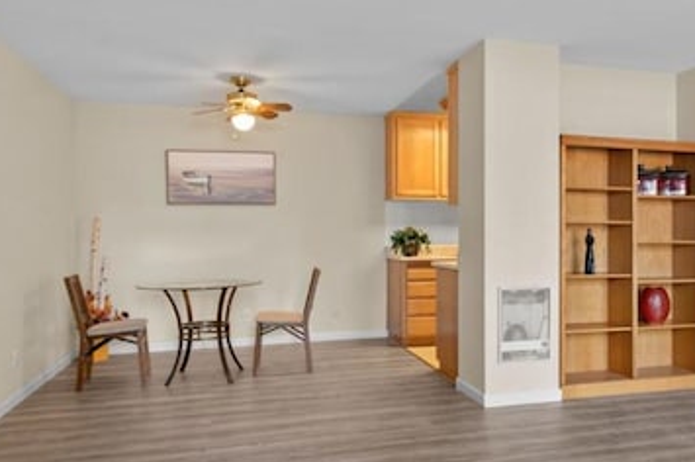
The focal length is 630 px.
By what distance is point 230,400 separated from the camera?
4.74m

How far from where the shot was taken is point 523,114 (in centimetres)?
435

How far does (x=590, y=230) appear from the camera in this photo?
16.1 ft

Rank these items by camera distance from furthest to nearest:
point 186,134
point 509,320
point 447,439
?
point 186,134, point 509,320, point 447,439

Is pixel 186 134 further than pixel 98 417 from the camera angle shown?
Yes

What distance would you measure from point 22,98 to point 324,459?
3606 mm

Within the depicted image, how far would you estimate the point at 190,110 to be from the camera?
686cm

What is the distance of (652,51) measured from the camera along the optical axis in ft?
14.7

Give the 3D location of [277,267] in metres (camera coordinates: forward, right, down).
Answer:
(7.04, -0.75, 0.40)

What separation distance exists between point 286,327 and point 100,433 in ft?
6.40

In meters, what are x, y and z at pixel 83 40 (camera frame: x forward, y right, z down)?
(4.58, -1.80, -1.32)

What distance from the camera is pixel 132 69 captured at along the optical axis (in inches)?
210

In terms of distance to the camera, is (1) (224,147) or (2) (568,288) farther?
(1) (224,147)

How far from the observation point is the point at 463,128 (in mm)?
4747

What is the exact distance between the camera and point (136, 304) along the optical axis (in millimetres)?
6780

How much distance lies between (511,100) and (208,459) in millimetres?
2999

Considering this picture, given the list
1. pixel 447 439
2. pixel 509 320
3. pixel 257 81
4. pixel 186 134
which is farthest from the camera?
pixel 186 134

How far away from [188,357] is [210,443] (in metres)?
2.58

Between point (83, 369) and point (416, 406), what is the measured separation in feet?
8.79

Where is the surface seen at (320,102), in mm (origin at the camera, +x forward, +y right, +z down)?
(6554, -260, -1321)

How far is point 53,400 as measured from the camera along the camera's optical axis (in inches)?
193

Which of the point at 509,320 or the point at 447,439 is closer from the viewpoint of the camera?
the point at 447,439

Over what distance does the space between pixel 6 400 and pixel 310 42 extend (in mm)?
3240
